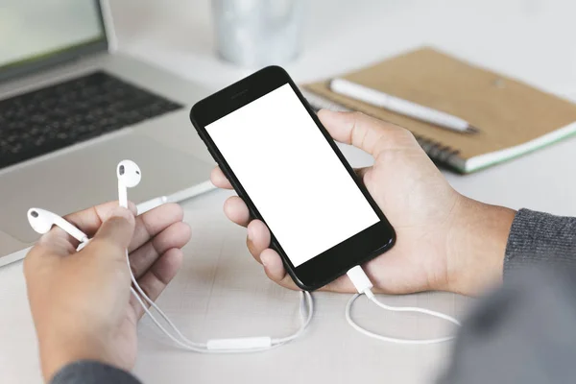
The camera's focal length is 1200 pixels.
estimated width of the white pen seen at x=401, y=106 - 1.1 cm.
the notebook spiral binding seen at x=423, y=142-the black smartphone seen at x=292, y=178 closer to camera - The black smartphone.
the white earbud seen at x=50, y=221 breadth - 1.4 cm.
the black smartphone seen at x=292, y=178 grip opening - 6.7 cm.
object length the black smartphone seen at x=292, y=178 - 13.8 cm.
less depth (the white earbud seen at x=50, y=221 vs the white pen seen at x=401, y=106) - The white earbud.
